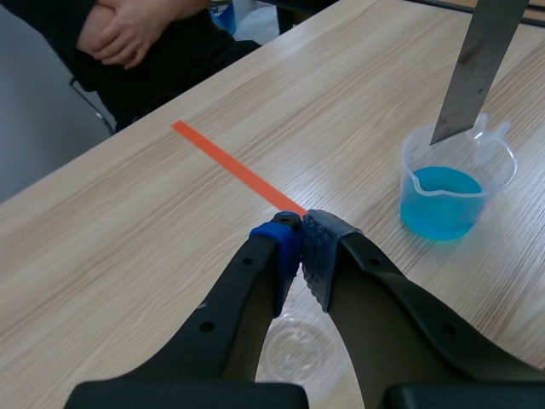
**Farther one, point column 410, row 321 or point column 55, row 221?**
point column 55, row 221

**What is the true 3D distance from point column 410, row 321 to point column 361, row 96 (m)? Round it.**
approximately 0.49 m

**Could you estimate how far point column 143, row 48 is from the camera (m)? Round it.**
approximately 0.76 m

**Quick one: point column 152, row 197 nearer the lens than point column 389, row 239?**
no

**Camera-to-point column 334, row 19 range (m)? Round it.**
approximately 0.68 m

